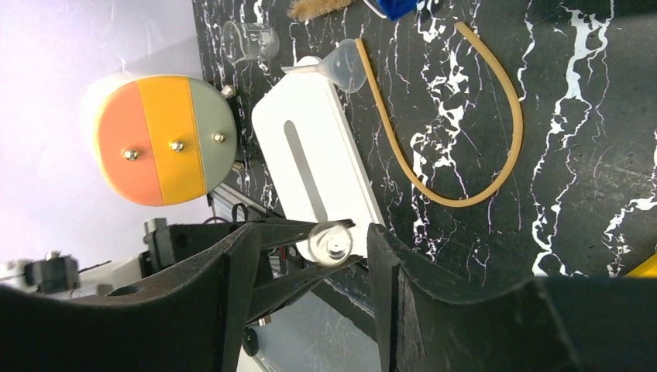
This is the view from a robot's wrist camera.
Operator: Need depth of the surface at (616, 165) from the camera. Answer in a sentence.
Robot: It's 248 mm away.
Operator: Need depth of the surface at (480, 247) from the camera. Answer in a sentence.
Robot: It's 351 mm away.
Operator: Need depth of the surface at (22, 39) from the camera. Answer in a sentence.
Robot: It's 582 mm away.
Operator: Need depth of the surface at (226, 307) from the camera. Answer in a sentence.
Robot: It's 97 mm away.
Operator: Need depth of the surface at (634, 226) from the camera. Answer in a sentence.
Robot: It's 251 mm away.
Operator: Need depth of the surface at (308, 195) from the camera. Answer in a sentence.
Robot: It's 534 mm away.
